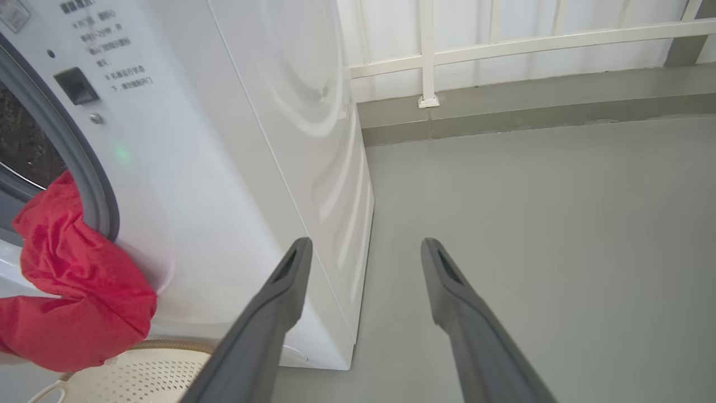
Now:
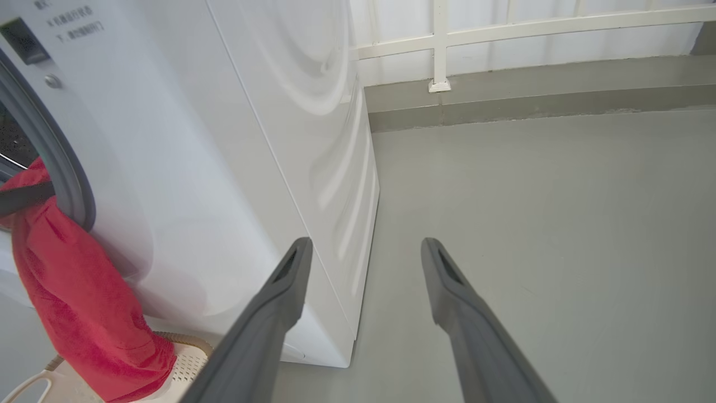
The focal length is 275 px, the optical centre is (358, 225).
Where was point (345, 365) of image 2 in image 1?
[347, 368]
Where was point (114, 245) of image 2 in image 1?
[133, 258]
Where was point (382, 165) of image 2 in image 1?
[377, 178]
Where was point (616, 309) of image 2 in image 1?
[597, 307]
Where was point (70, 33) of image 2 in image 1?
[124, 85]
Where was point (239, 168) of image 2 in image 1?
[255, 188]
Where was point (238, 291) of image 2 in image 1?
[248, 297]
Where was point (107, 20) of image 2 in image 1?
[156, 76]
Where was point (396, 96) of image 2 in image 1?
[388, 112]
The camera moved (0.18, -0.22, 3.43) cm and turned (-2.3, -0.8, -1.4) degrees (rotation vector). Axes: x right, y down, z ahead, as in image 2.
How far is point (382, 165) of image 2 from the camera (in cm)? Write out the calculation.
Same point in image 1: (377, 178)
Lens distortion: small
Corrected for the turn = (377, 178) rotated by (2.3, 0.8, 1.4) degrees = (382, 167)
Disparity in y = 167 − 165 = 2 px, too small to triangulate
Depth ≈ 86.3 cm
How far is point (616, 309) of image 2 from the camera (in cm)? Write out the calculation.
Same point in image 1: (597, 307)
Lens distortion: too large to triangulate
Depth ≈ 43.7 cm
